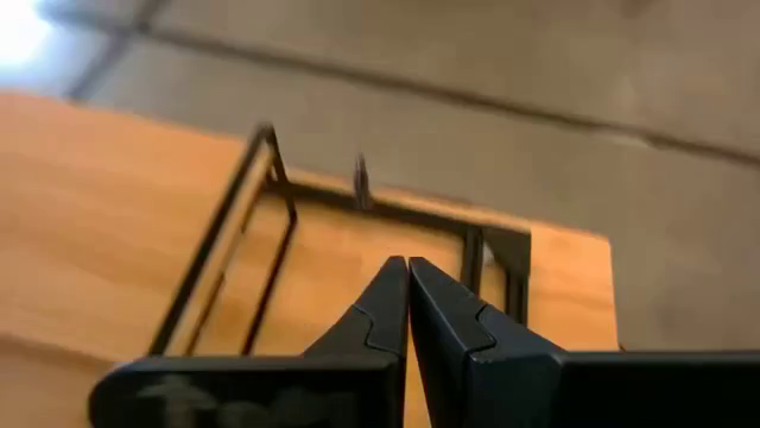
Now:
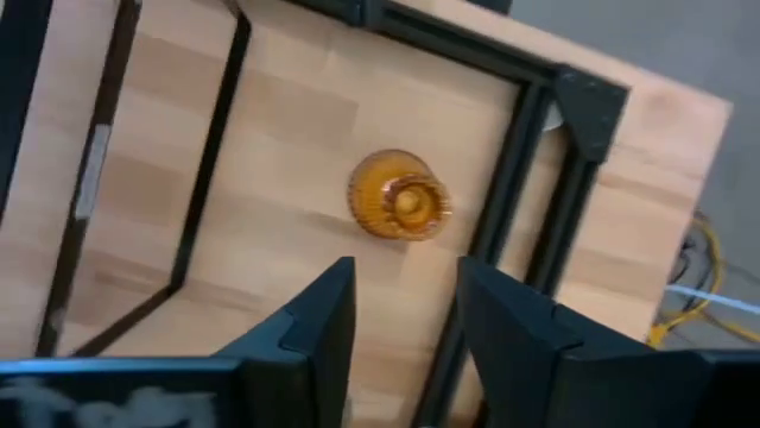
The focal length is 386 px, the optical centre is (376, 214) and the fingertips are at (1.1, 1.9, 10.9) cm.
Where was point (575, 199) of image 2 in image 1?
[517, 303]
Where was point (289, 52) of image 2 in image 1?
[319, 233]
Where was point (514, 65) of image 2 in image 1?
[455, 226]
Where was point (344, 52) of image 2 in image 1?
[353, 229]
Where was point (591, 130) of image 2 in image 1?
[514, 258]
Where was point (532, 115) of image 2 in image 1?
[473, 255]
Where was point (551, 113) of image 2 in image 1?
[485, 252]
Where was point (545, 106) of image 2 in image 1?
[481, 248]
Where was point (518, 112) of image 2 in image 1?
[465, 253]
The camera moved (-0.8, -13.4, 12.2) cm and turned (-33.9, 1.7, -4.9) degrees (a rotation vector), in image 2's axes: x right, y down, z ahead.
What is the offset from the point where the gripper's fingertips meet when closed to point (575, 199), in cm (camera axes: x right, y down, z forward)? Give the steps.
Same point in image 1: (517, 303)
Lens distortion: small
Corrected for the turn = (517, 303) rotated by (33.9, -1.7, 4.9) degrees = (510, 79)
Shift in y = 79 - 199 = -120 px
Pixels from centre = 79 - 214 = -135 px
Depth = (focal length * move down - pixels from centre * move ahead) / shift = (386 * (-13.4) - (-135) * 12.2) / (-120) = (-5172.4 - (-1647)) / (-120) = -3525.4 / (-120) = 29.4 cm
Right of the camera ~ 15.4 cm
Down from the camera ~ -1.1 cm
Offset = (right, down, depth) - fingertips = (15.4, -1.1, 29.4) - (1.1, 1.9, 10.9) = (14.3, -3.0, 18.5) cm
Between the fingers? no
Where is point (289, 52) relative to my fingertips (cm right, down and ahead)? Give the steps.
Same point in image 1: (319, 233)
Lens distortion: small
Corrected for the turn = (319, 233) rotated by (33.9, -1.7, 4.9) degrees = (306, -26)
Shift in y = -26 - 52 = -78 px
Pixels from centre = -26 - 214 = -240 px
Depth = (focal length * move down - pixels from centre * move ahead) / shift = (386 * (-13.4) - (-240) * 12.2) / (-78) = (-5172.4 - (-2928)) / (-78) = -2244.4 / (-78) = 28.8 cm
Right of the camera = (x - centre x) * depth / focal length = (289 - 376) * 28.8 / 386 = -6.5 cm
Down from the camera = (y - centre y) * depth / focal length = (52 - 214) * 28.8 / 386 = -12.1 cm
Offset = (right, down, depth) - fingertips = (-6.5, -12.1, 28.8) - (1.1, 1.9, 10.9) = (-7.6, -14.0, 17.9) cm
Between the fingers? no
